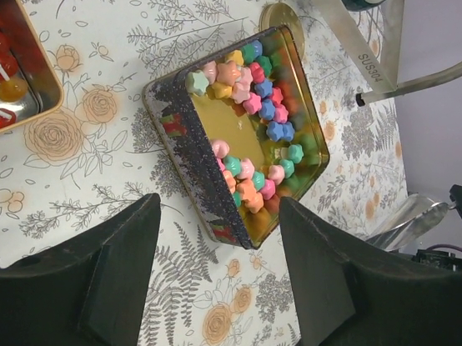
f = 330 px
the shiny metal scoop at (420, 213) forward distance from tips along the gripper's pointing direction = 13.4 cm
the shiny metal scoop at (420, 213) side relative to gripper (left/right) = right
